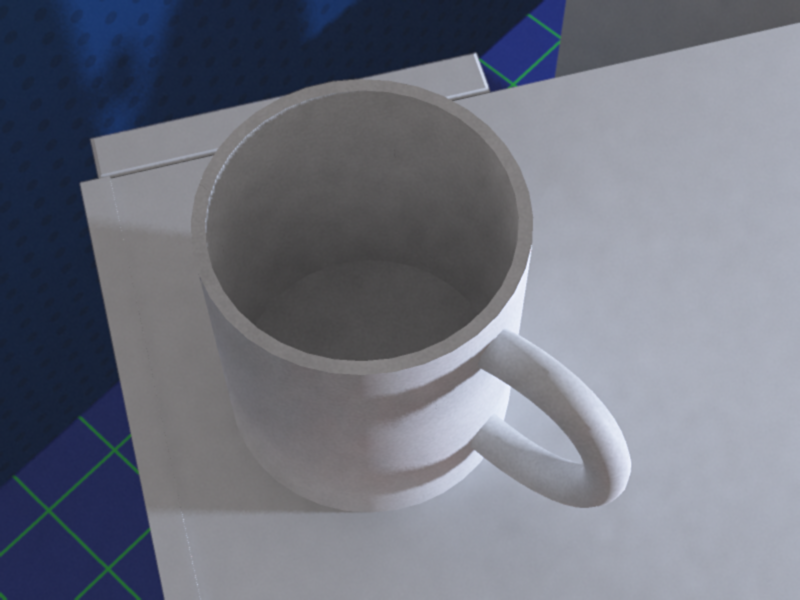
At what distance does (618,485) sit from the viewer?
319mm

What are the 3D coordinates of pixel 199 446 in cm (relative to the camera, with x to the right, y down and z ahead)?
(-5.0, 3.6, 37.6)

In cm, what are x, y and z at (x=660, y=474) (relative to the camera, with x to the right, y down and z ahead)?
(6.4, 4.3, 37.2)

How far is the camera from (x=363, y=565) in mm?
361

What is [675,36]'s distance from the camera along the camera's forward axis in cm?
52.7

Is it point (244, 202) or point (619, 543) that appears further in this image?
point (619, 543)

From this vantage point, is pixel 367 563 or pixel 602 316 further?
pixel 602 316

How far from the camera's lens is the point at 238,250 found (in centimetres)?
35.1

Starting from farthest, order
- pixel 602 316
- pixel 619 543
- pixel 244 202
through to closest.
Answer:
pixel 602 316
pixel 619 543
pixel 244 202

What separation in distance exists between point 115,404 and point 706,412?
48.7cm

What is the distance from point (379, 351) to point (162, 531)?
70 mm

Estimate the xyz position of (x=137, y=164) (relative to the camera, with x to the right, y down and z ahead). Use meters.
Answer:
(-0.072, -0.037, 0.414)

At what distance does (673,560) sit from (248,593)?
4.01 inches

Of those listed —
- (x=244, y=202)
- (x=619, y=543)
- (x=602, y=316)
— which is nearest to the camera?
(x=244, y=202)

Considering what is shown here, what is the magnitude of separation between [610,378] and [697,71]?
0.329 feet

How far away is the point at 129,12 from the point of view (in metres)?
0.878

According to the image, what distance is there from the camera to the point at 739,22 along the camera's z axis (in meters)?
0.493

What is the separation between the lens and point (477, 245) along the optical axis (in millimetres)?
361

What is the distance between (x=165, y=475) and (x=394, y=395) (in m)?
0.089

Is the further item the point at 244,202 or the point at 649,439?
the point at 649,439

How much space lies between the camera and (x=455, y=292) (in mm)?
391

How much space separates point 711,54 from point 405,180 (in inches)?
4.77

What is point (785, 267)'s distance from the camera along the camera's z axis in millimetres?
399
